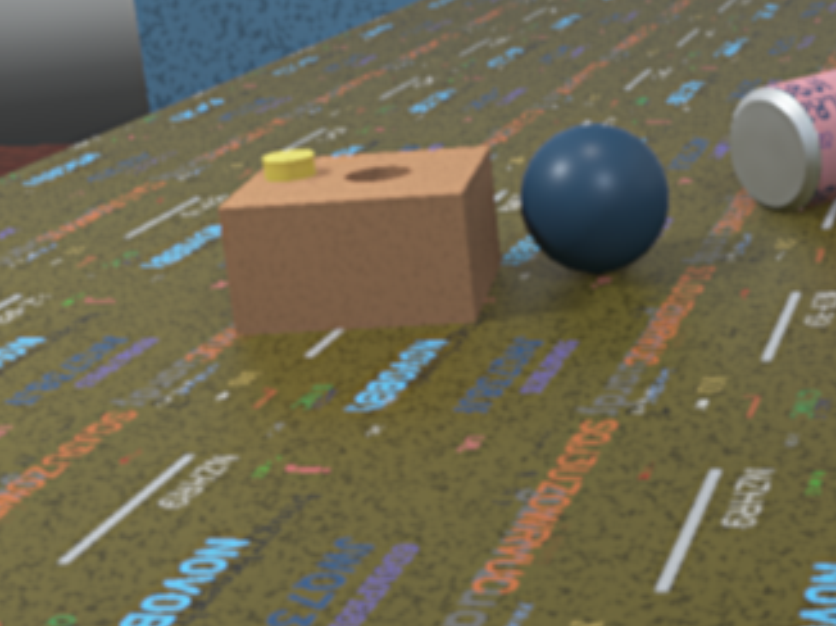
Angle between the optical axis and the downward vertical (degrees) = 73 degrees
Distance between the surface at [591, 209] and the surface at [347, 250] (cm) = 9 centimetres
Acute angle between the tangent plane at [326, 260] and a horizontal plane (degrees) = 90 degrees
